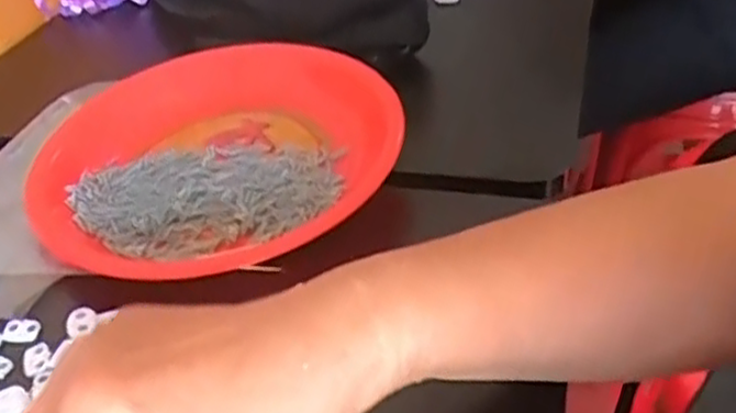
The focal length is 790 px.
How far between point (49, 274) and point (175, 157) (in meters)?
0.112

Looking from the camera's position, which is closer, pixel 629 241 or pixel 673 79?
pixel 629 241

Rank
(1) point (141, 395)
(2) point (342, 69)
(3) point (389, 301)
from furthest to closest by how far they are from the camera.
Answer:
(2) point (342, 69)
(3) point (389, 301)
(1) point (141, 395)

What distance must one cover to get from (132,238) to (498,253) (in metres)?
0.240

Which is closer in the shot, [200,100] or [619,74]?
[200,100]

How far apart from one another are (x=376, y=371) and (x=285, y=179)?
241 millimetres

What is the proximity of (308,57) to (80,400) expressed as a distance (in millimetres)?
363

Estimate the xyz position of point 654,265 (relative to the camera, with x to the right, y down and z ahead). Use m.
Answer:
(0.116, 0.024, 0.319)

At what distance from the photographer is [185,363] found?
23.2 cm

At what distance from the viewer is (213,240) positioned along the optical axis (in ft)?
1.472

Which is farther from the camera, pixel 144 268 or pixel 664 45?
pixel 664 45

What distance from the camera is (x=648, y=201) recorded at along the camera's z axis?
1.086 feet

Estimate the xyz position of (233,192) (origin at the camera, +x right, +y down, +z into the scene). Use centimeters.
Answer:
(-8.0, -0.8, 46.7)

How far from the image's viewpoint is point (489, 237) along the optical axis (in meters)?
0.306

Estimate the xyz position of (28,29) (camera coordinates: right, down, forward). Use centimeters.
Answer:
(-32.0, -16.7, 74.2)

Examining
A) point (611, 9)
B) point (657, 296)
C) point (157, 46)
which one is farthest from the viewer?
point (611, 9)

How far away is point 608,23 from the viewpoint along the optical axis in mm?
1147

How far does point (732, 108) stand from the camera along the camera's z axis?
1.170m

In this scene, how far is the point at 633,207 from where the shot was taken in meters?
0.331

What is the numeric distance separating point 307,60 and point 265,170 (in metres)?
0.105

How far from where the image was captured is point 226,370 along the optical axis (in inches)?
9.21

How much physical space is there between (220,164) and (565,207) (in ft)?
0.798

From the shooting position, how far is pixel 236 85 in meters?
0.541
